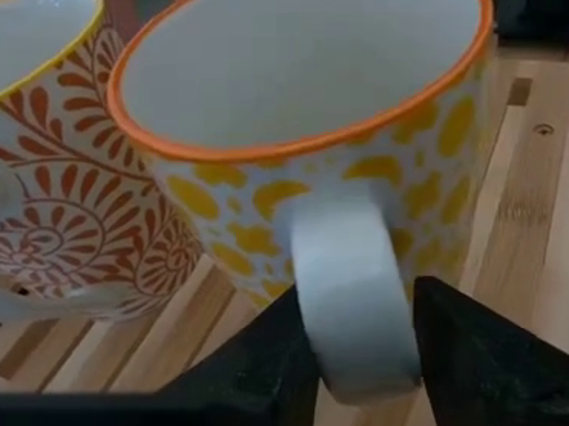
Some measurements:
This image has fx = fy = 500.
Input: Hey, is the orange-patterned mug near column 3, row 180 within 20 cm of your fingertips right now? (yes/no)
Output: Yes.
